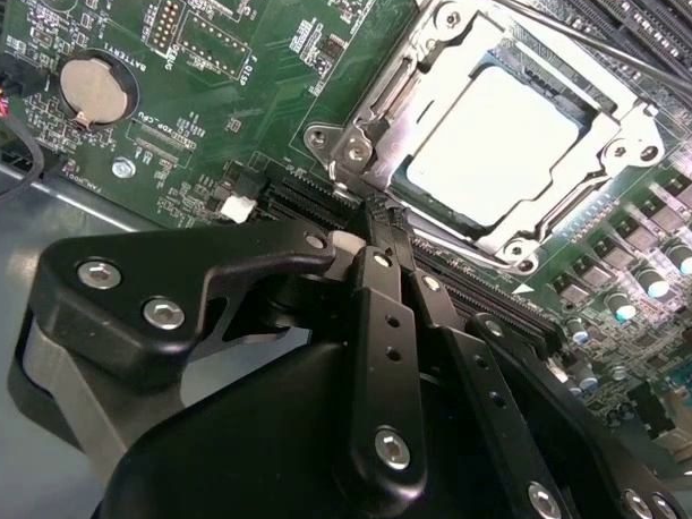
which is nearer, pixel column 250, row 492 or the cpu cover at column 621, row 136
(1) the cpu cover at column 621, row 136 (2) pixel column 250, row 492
2
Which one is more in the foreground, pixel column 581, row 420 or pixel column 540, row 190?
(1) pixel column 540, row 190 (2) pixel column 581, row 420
2
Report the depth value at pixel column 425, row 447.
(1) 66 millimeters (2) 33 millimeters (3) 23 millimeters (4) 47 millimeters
1
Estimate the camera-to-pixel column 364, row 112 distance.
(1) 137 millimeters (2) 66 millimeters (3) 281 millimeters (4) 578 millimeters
1
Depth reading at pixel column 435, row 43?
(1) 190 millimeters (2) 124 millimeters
2
